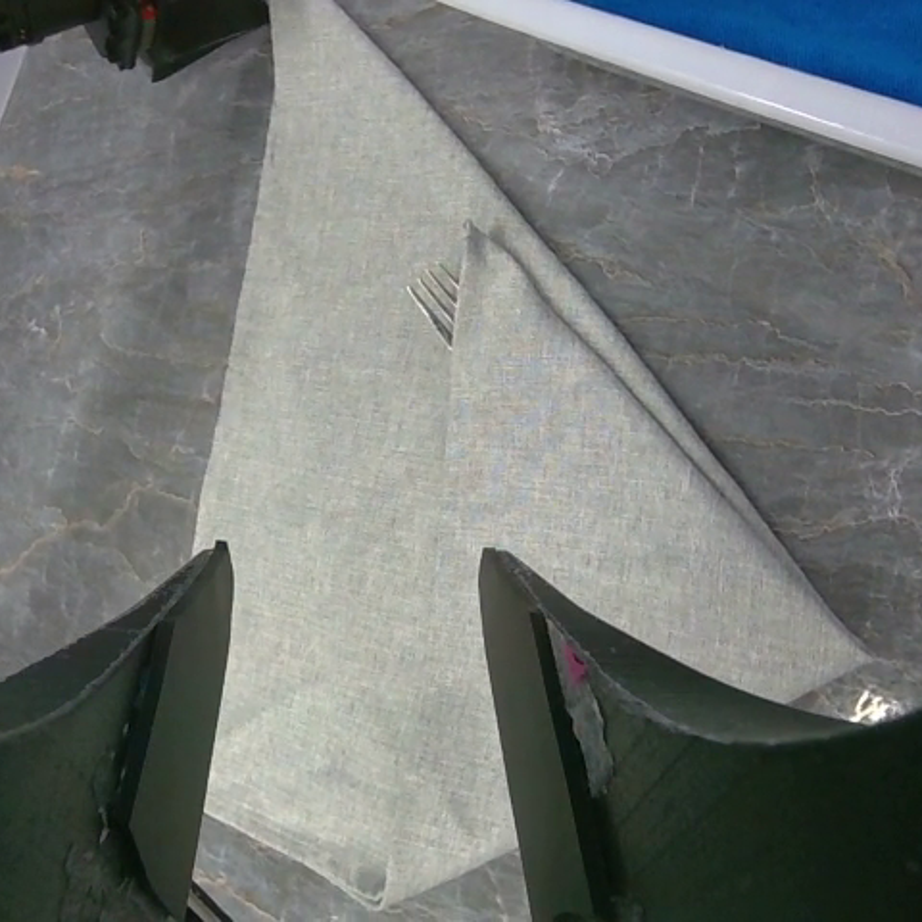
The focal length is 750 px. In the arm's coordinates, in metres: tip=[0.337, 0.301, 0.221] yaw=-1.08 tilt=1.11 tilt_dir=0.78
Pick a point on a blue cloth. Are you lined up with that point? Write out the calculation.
Blue cloth: pixel (903, 48)
Going straight down, the gripper lands at: (586, 578)
Gap right in the picture ≈ 0.122 m
Gap up in the picture ≈ 0.161 m
Picture right, in the arm's axes = (cos(yaw), sin(yaw)) = (cos(-1.08), sin(-1.08)) = (0.471, -0.882)
Picture up, in the arm's axes = (-sin(yaw), cos(yaw)) = (0.882, 0.471)
Move = gap right * picture right + gap up * picture up = 0.122 * (0.471, -0.882) + 0.161 * (0.882, 0.471) = (0.199, -0.032) m
Target = tip + move = (0.337, 0.301) + (0.199, -0.032) = (0.536, 0.269) m
Distance to move = sqrt(0.199^2 + (-0.032)^2) = 0.202 m
Lined up (within 0.02 m)? 0.202 >= 0.02, so no
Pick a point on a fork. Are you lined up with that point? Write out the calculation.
Fork: pixel (435, 292)
Going straight down, the gripper lands at: (586, 578)
Gap right in the picture ≈ -0.066 m
Gap up in the picture ≈ 0.141 m
Picture right, in the arm's axes = (cos(yaw), sin(yaw)) = (cos(-1.08), sin(-1.08)) = (0.471, -0.882)
Picture up, in the arm's axes = (-sin(yaw), cos(yaw)) = (0.882, 0.471)
Move = gap right * picture right + gap up * picture up = -0.066 * (0.471, -0.882) + 0.141 * (0.882, 0.471) = (0.093, 0.125) m
Target = tip + move = (0.337, 0.301) + (0.093, 0.125) = (0.430, 0.426) m
Distance to move = sqrt(0.093^2 + 0.125^2) = 0.156 m
Lined up (within 0.02 m)? 0.156 >= 0.02, so no
